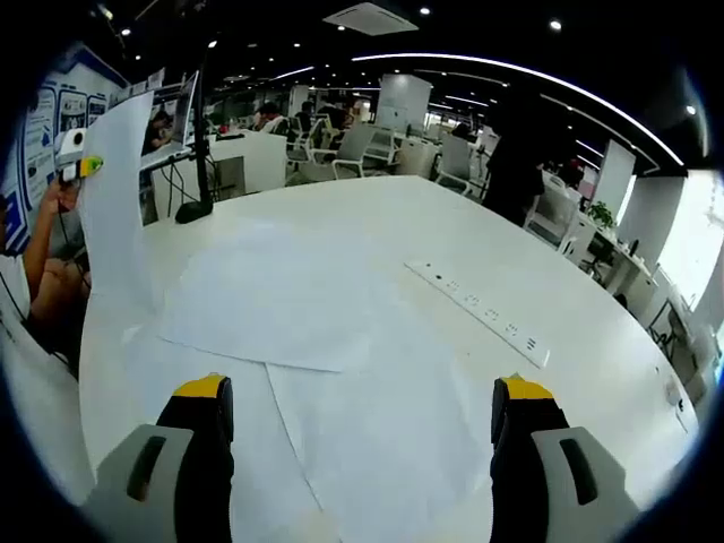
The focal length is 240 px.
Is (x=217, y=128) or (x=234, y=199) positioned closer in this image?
(x=234, y=199)

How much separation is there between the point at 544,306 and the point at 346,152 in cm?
216.8

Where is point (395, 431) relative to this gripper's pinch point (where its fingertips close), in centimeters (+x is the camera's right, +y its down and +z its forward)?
(2.0, 9.3, 6.0)

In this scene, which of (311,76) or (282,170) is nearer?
(282,170)

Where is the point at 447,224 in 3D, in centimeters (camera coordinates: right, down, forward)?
(22.3, -13.1, 59.0)

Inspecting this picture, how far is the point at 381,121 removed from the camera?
179.78 inches

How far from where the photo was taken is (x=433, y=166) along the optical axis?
3.265m

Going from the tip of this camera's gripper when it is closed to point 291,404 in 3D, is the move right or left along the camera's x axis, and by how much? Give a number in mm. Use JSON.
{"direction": "left", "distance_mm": 79}

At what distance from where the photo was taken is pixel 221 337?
23.7 centimetres

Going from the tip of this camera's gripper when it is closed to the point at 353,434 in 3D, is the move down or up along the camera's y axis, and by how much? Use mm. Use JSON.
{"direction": "down", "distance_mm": 91}

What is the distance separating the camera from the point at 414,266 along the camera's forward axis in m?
0.408

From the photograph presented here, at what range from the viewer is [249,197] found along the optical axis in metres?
0.562

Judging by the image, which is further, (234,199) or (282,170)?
(282,170)

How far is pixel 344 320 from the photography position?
29.1cm

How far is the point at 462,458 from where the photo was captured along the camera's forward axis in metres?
0.164

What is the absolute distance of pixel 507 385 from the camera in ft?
0.288

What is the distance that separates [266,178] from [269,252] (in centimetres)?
183.0

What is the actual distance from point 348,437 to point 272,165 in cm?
213.0

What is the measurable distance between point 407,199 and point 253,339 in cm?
60.0

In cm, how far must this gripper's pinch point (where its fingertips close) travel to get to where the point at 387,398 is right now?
11.3

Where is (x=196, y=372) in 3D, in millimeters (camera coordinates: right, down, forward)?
(-178, 106, 194)

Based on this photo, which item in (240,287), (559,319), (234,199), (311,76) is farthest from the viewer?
(311,76)

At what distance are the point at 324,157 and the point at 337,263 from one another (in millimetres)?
2369

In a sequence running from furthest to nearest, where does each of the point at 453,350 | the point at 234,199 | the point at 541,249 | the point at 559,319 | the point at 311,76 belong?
the point at 311,76
the point at 541,249
the point at 234,199
the point at 559,319
the point at 453,350

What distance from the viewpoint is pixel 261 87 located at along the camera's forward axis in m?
3.744

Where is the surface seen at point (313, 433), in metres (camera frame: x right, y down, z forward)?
(-0.044, 0.144, 0.176)

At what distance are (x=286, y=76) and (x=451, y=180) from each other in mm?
4974
